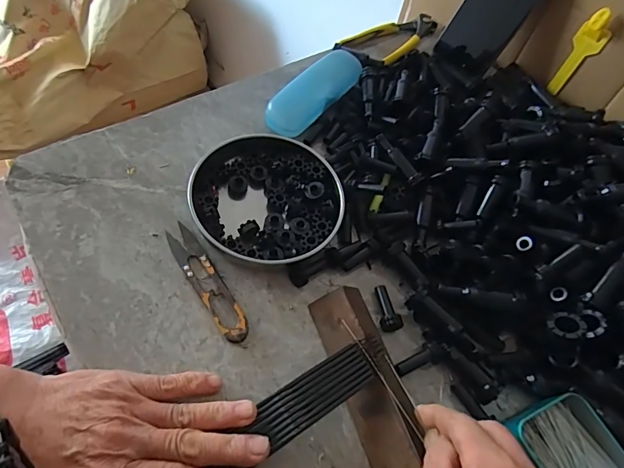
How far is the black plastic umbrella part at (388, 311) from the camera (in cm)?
36.7
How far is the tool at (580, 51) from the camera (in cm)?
50.0
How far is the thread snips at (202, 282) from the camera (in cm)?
36.4
